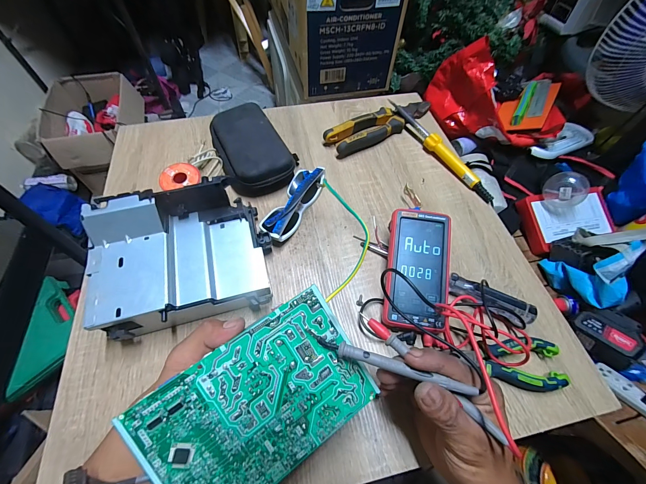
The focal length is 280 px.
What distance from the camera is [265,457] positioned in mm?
225

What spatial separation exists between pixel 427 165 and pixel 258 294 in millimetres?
359

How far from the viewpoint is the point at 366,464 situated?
0.281 m

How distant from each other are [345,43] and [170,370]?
33.05 inches

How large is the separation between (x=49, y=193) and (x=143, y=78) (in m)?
0.905

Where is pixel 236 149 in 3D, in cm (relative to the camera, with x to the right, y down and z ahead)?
(-13.2, -14.1, 43.4)

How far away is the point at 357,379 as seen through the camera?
0.254m

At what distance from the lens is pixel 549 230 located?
0.776 m

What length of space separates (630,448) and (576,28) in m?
1.111

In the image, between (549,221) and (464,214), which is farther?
(549,221)

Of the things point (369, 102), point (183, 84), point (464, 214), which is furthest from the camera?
point (183, 84)

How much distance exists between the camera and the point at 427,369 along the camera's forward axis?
219mm

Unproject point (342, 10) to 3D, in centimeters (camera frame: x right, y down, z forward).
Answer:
(4.8, -56.2, 68.7)

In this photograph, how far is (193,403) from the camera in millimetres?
213

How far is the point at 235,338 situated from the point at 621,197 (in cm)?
106.0

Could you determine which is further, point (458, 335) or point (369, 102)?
point (369, 102)

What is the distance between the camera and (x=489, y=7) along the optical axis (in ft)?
2.918

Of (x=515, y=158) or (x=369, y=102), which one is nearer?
(x=369, y=102)

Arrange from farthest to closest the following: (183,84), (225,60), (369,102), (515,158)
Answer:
(225,60)
(183,84)
(515,158)
(369,102)

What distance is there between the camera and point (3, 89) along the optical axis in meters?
1.192

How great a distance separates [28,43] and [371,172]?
71.78 inches

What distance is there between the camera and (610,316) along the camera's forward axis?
0.611 metres

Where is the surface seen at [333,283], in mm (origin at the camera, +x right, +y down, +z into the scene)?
(14, 55, 378)
